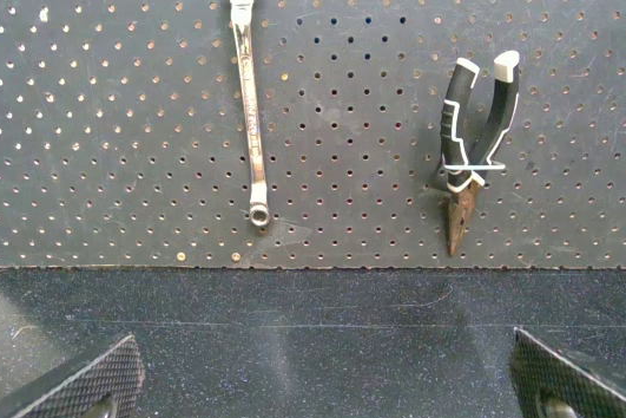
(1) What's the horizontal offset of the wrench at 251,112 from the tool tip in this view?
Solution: Something like 67 mm left.
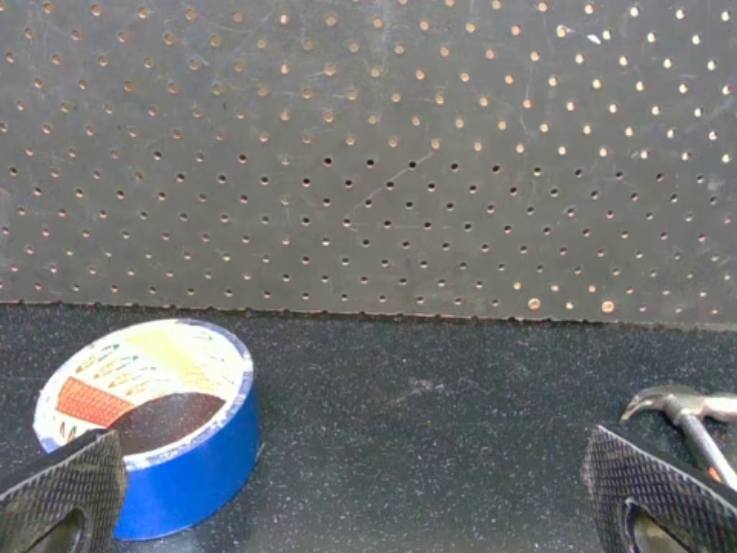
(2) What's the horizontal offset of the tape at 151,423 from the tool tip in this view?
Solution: Something like 110 mm left.
